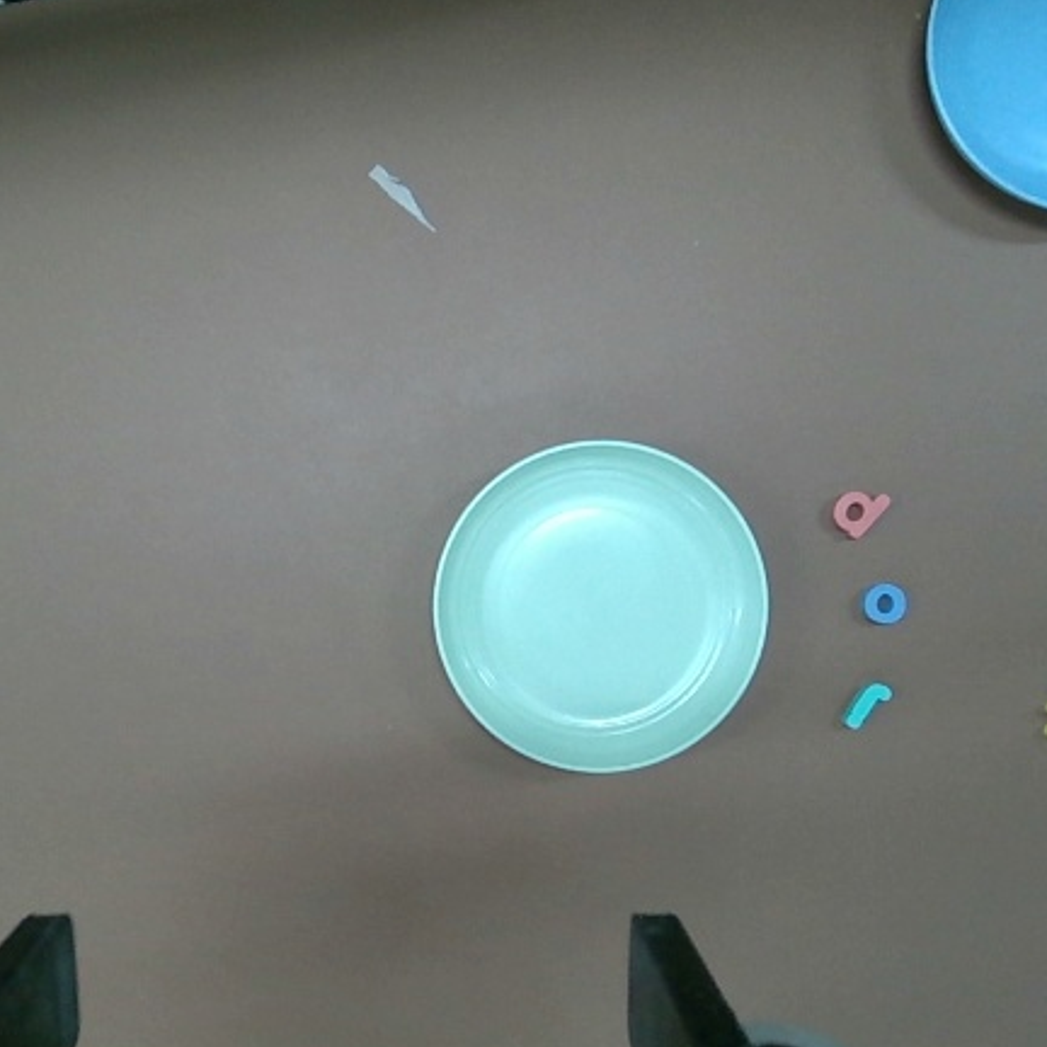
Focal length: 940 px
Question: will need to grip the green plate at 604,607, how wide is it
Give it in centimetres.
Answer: 19.9 cm

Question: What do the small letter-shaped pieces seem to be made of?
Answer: Plastic or foam

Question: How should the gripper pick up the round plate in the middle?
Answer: Grip it by the rim

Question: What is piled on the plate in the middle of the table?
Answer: Nothing, that plate is empty

